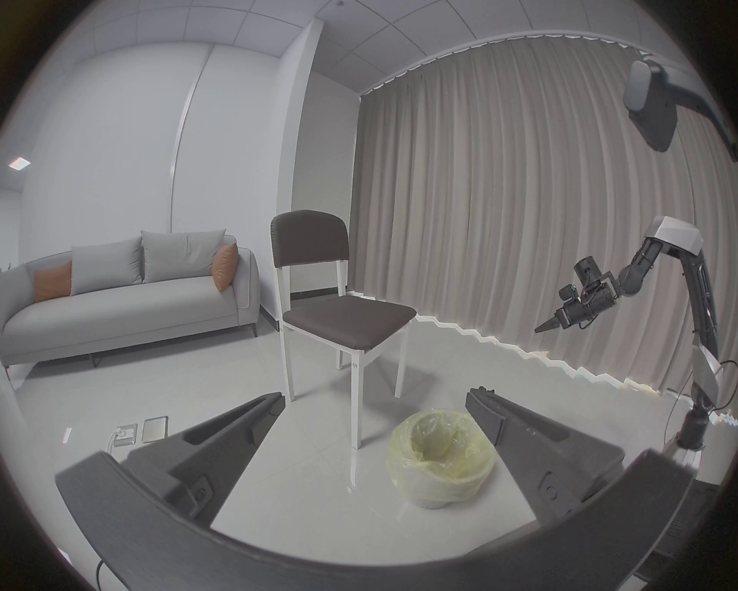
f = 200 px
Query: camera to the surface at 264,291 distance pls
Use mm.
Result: Around 1573 millimetres.
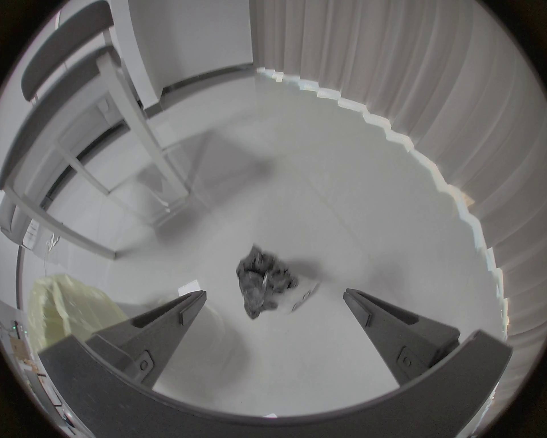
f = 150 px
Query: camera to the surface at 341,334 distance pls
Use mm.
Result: Around 250 millimetres.
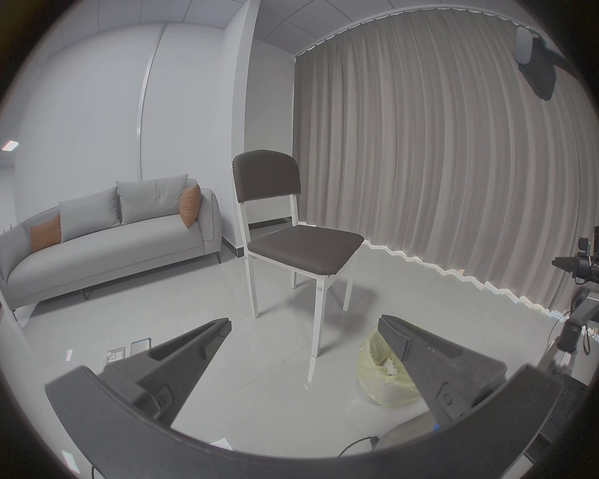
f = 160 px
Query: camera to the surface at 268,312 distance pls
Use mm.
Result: Around 841 millimetres.
